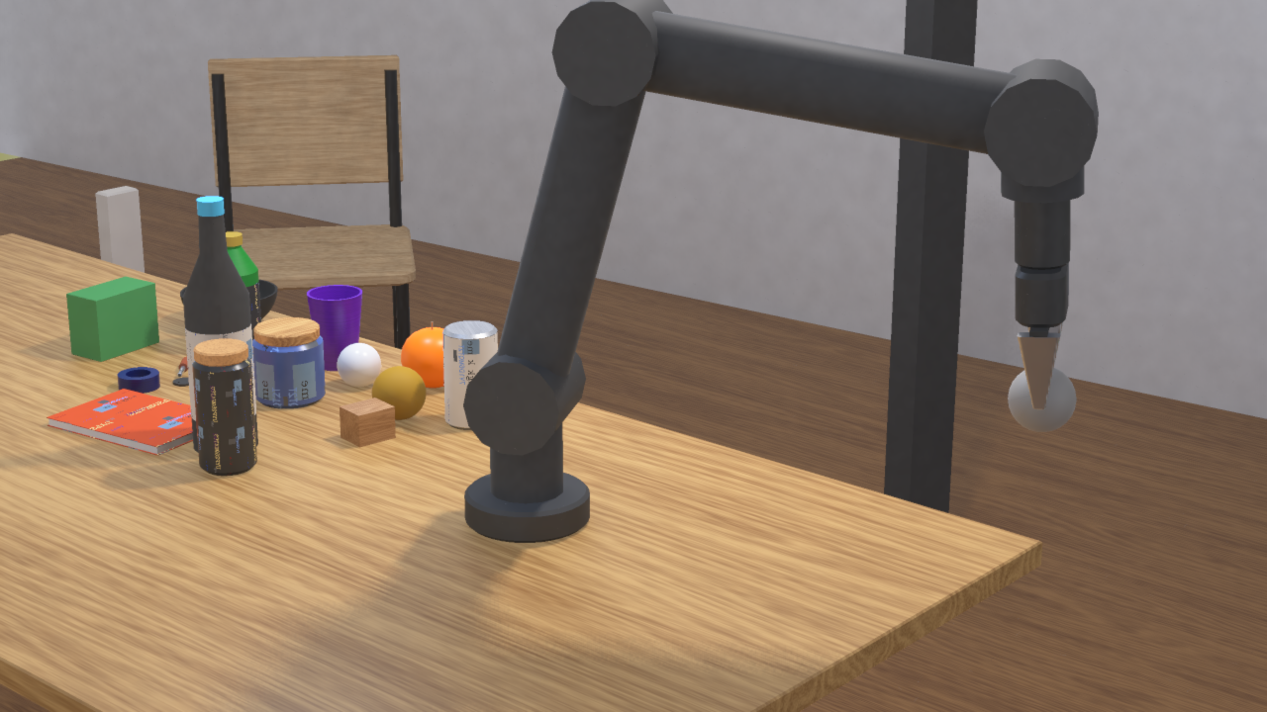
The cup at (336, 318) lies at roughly 2.60m from the camera.
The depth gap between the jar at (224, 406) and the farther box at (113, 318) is 0.43m.
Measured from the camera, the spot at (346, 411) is 2.37m away.
